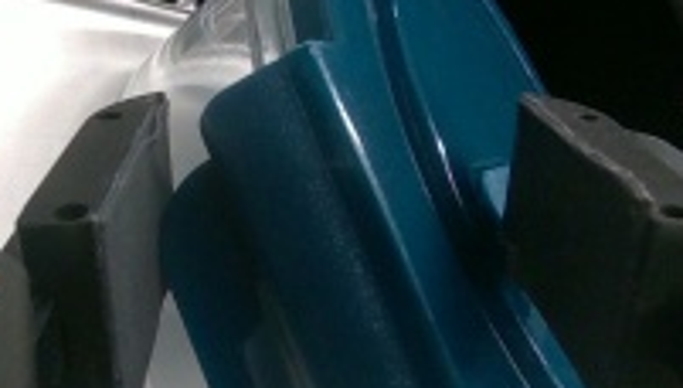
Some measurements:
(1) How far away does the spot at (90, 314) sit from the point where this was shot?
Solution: 8.2 cm.
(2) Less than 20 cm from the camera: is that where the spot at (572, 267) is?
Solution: Yes.
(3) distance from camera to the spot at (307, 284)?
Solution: 10.3 cm.
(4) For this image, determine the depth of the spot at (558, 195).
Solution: 10.3 cm.
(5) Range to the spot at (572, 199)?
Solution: 9.9 cm.
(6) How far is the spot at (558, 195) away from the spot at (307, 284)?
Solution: 3.6 cm.
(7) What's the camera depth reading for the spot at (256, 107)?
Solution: 10.2 cm.
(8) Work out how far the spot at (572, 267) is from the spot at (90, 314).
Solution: 6.1 cm.
